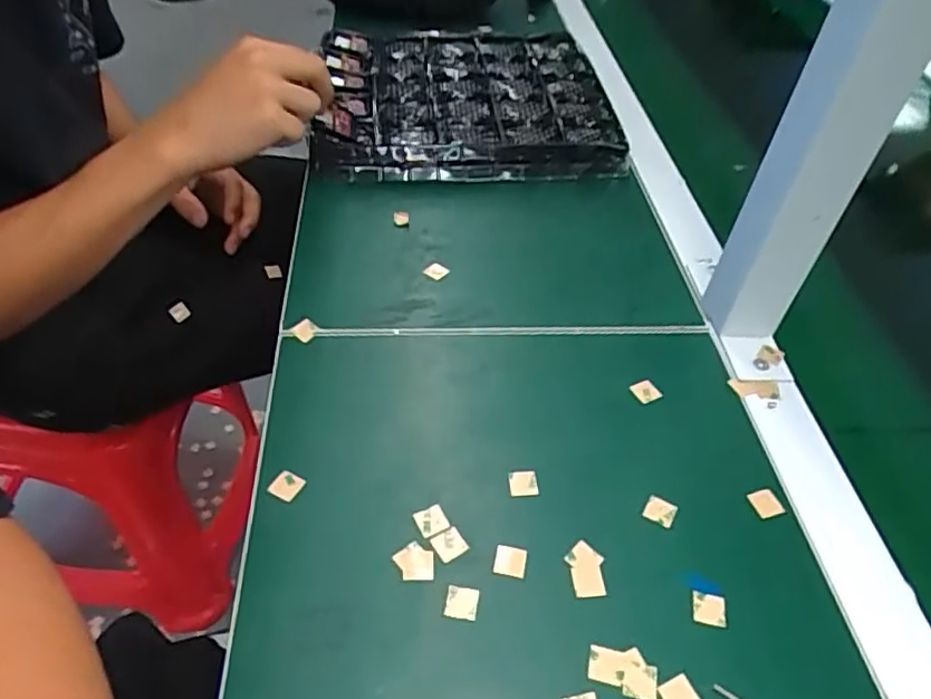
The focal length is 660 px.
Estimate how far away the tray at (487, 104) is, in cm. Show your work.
Opposite edges: (310, 127), (624, 132)
True size ~ 31.6 cm
Size in pixels = sqrt((624 - 310)**2 + (132 - 127)**2) = 314 px
Depth = focal length * true size / size in pixels = 660 * 31.6 / 314 = 66.4 cm
